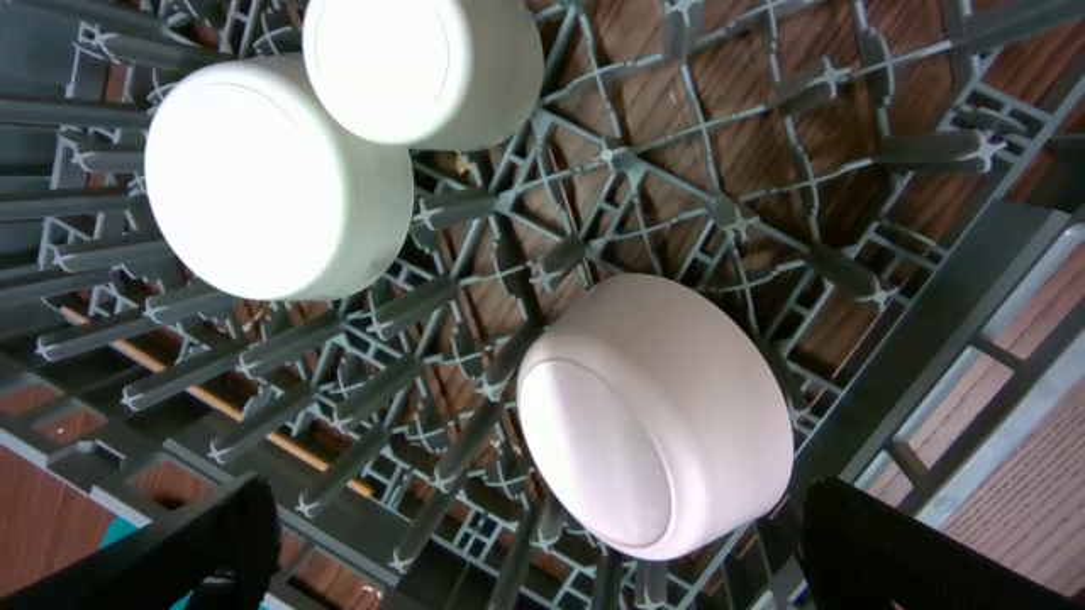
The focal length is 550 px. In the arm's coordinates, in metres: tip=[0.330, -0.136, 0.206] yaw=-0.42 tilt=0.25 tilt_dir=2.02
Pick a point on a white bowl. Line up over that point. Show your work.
White bowl: at (283, 197)
Where the gripper would land: (602, 310)
Gap right in the picture: about -0.129 m
Gap up in the picture: about 0.041 m
Picture right, in the arm's axes = (cos(yaw), sin(yaw)) = (cos(-0.42), sin(-0.42)) = (0.913, -0.408)
Picture up, in the arm's axes = (-sin(yaw), cos(yaw)) = (0.408, 0.913)
Move = gap right * picture right + gap up * picture up = -0.129 * (0.913, -0.408) + 0.041 * (0.408, 0.913) = (-0.101, 0.090) m
Target = tip + move = (0.330, -0.136) + (-0.101, 0.090) = (0.229, -0.046) m
Length of the move = sqrt((-0.101)^2 + 0.090^2) = 0.135 m
Lined up before moving (within 0.02 m)? 0.135 >= 0.02, so no
